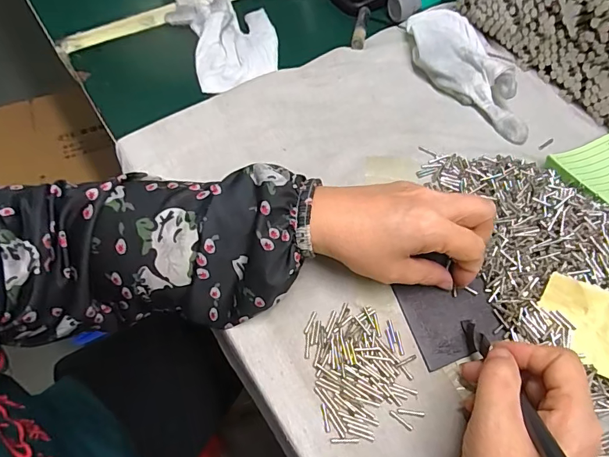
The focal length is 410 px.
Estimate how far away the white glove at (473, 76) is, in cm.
39.5
